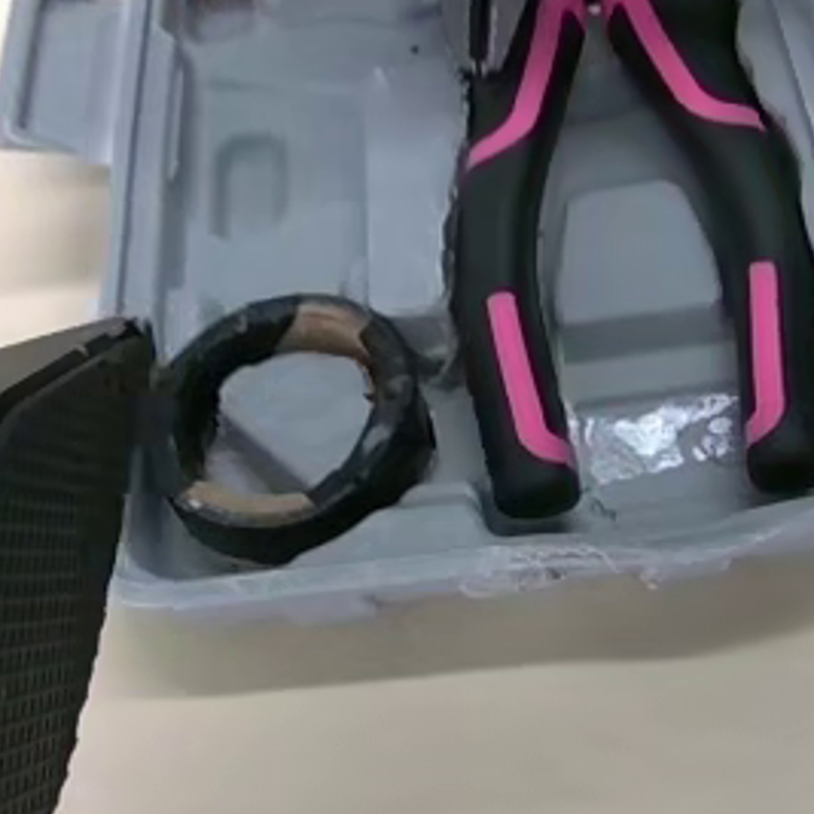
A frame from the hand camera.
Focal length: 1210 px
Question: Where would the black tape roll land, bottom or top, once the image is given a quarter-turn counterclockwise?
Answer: Bottom

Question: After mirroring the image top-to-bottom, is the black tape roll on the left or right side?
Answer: Left

